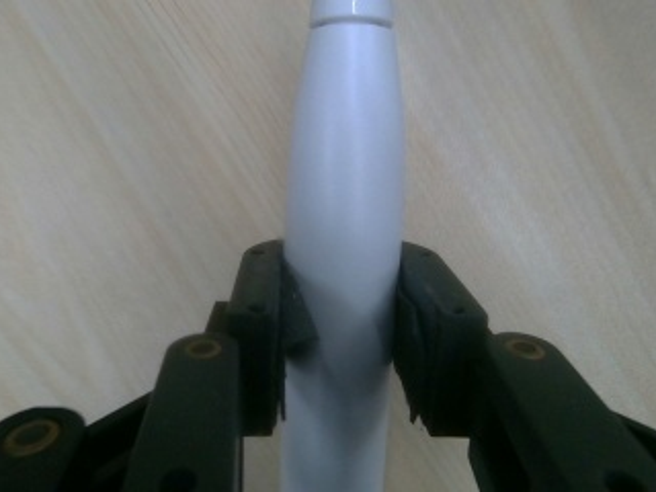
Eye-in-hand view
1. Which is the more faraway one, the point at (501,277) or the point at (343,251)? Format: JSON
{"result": "point at (501,277)"}
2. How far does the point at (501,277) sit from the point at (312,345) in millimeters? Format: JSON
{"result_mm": 76}
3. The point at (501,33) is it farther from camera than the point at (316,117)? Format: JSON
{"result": true}
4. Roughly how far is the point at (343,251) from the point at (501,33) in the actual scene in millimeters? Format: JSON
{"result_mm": 89}
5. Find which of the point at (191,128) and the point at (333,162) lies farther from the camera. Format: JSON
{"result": "point at (191,128)"}
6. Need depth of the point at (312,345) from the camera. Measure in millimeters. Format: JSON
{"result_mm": 89}
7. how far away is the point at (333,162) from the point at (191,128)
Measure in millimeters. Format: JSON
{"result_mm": 67}
